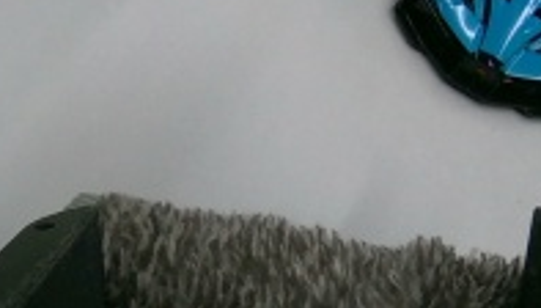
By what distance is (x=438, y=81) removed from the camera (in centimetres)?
19.9

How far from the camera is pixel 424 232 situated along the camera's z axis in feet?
0.566

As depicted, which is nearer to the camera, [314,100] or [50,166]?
[50,166]

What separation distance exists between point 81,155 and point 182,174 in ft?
0.093

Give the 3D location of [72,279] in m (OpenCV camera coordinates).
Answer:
(-0.028, 0.017, 0.082)

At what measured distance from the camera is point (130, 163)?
16.6 cm

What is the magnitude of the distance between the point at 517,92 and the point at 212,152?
9.8cm

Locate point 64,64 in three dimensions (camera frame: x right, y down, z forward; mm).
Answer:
(-60, -26, 176)

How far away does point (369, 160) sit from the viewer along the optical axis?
180 millimetres

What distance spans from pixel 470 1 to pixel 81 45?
12.0 cm

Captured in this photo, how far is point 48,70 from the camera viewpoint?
0.571ft

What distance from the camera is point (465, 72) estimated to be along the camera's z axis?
7.57 inches

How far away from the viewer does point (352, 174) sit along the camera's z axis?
0.177m

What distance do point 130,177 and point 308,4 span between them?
8.6cm

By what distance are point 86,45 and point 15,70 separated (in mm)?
22

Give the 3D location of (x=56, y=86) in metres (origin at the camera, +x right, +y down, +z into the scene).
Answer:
(-0.062, -0.019, 0.172)

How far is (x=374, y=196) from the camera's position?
0.574 feet

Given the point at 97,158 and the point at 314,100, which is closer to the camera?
the point at 97,158

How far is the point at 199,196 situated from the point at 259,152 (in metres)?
0.023

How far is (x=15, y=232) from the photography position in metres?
0.151

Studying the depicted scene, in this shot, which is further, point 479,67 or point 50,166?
point 479,67
